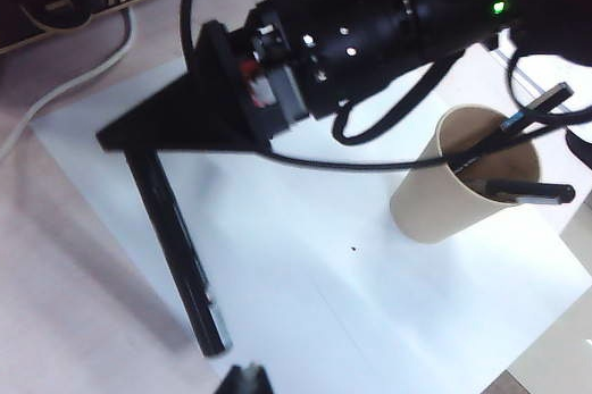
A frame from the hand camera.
- Is the cup located at x=433, y=204 less than 10 centimeters away from the gripper tips or not?
= no
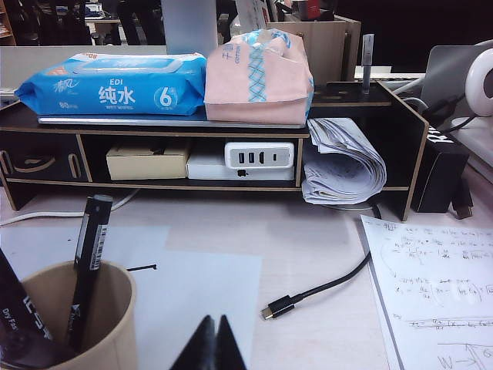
- Is the marker located at x=91, y=235 less than 30 centimeters away from the gripper tips or not?
= yes
